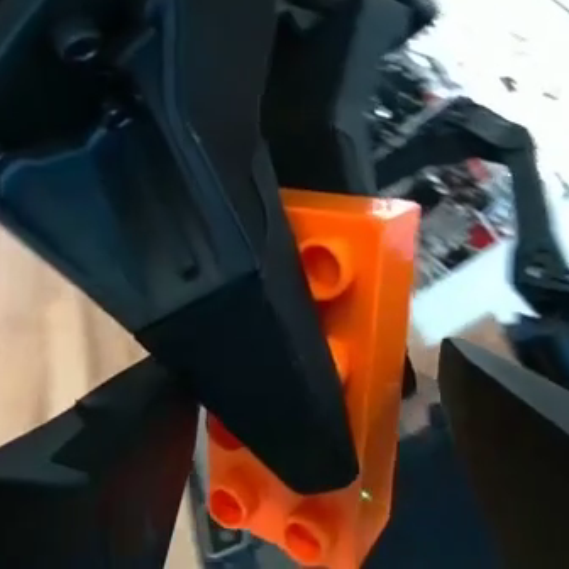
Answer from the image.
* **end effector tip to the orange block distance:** 3.3 cm
